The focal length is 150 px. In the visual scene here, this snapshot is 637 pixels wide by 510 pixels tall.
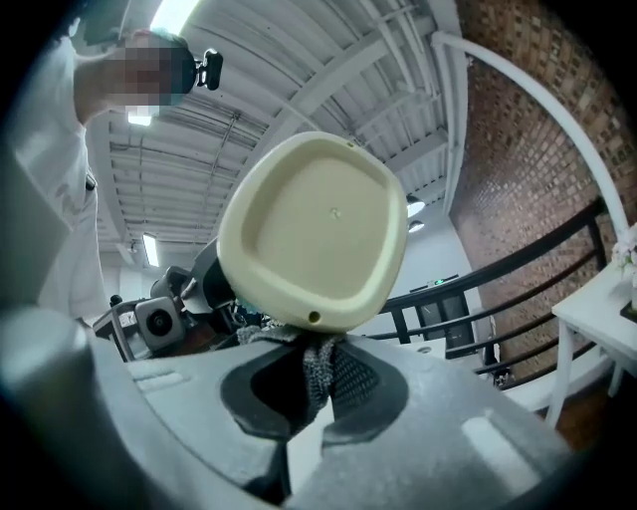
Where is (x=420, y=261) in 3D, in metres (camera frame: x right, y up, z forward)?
(3.706, -0.201, 4.969)

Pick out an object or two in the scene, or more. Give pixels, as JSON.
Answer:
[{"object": "grey woven cloth", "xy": [317, 371]}]

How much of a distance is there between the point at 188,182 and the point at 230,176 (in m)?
0.62

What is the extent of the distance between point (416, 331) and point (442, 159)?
3.77 meters

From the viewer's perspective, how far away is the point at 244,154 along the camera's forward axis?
1.59 metres

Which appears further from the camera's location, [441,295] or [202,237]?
[202,237]

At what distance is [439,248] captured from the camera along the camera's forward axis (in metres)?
4.58

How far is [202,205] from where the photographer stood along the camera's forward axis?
2063 millimetres

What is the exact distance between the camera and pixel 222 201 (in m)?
2.20

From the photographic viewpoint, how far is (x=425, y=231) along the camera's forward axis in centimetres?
483.2

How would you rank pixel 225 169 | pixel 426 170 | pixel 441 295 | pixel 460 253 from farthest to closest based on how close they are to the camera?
1. pixel 460 253
2. pixel 426 170
3. pixel 225 169
4. pixel 441 295

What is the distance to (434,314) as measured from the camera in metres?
5.11

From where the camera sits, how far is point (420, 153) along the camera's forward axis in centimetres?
196.4

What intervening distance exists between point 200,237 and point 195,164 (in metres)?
1.96

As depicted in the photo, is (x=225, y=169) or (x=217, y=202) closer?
(x=225, y=169)

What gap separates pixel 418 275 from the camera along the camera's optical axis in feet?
16.47

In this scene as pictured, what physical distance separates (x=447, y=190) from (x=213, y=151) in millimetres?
4715

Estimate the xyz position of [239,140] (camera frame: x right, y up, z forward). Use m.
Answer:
(-0.953, 1.356, 1.389)
